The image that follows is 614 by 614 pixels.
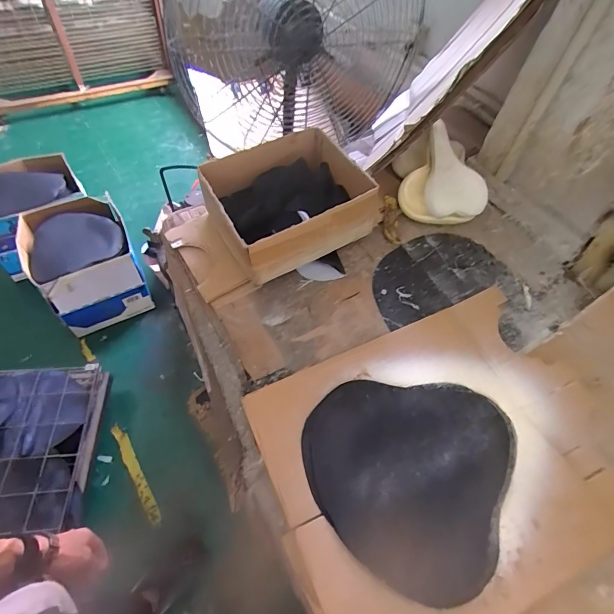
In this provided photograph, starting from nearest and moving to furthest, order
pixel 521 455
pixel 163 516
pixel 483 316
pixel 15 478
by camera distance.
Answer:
pixel 521 455, pixel 483 316, pixel 15 478, pixel 163 516

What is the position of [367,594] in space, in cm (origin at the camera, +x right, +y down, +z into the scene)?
(9.1, 43.3, 58.3)

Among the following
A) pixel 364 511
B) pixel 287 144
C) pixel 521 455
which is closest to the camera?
pixel 364 511

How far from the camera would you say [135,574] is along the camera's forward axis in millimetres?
1091

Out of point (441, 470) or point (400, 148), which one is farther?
point (400, 148)

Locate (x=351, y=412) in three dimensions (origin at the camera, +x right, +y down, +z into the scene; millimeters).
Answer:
(83, 195, 717)

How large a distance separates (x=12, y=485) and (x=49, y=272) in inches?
33.81

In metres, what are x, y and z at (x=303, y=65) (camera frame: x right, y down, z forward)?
(-0.010, -0.653, 1.046)

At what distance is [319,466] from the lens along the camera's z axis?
670 mm

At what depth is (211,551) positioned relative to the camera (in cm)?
125.4

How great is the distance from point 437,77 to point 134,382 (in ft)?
5.069

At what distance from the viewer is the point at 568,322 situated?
2.758 feet

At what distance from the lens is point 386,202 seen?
3.297 ft

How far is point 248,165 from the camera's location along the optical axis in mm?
963

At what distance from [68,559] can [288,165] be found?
0.899 metres

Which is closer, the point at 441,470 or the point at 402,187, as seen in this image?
the point at 441,470

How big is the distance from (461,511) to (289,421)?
31.9cm

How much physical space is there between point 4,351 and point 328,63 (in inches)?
74.34

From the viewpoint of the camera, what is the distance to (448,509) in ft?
2.065

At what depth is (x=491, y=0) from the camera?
101.9cm

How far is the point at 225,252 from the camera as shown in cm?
92.9

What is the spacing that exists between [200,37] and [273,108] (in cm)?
26.4
